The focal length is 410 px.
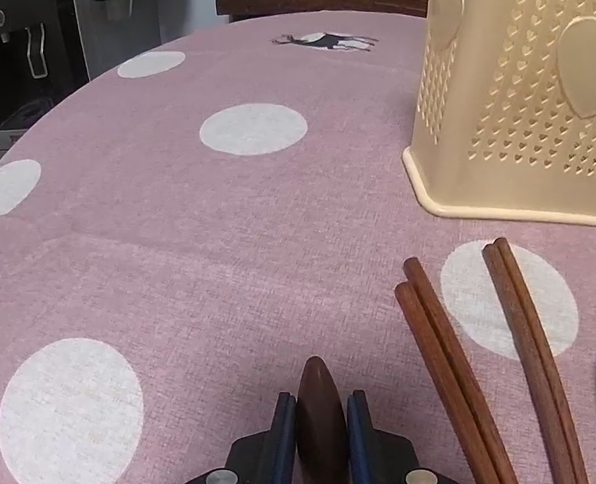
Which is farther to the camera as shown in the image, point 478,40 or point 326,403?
point 478,40

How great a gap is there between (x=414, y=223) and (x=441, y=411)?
96 mm

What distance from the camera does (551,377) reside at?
12.7 cm

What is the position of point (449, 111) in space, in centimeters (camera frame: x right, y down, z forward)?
(6.4, -5.9, 16.2)

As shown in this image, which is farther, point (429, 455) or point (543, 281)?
point (543, 281)

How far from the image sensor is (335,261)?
17.5 centimetres

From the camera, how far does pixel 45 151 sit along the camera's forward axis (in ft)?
0.847

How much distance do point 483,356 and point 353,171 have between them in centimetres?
12.3

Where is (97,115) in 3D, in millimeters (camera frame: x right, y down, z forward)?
(-161, -106, 288)

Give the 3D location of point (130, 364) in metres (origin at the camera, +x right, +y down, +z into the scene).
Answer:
(-0.065, 0.045, 0.141)

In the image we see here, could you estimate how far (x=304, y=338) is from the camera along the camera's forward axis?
0.486ft

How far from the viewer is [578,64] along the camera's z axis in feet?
0.420

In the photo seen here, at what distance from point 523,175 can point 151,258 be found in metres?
0.184

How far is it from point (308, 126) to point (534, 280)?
0.541 feet

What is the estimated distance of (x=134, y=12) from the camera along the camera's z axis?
639 mm

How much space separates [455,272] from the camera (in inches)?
6.71

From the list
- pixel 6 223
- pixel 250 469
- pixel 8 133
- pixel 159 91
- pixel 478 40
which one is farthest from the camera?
pixel 8 133

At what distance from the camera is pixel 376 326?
152mm

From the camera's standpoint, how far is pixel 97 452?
0.115m

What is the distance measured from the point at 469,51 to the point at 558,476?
0.535 ft

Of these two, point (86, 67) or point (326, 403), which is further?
point (86, 67)

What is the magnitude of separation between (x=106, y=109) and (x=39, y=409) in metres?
0.250

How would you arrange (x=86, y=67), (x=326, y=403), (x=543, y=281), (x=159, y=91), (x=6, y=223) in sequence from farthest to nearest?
(x=86, y=67) > (x=159, y=91) > (x=6, y=223) > (x=543, y=281) > (x=326, y=403)
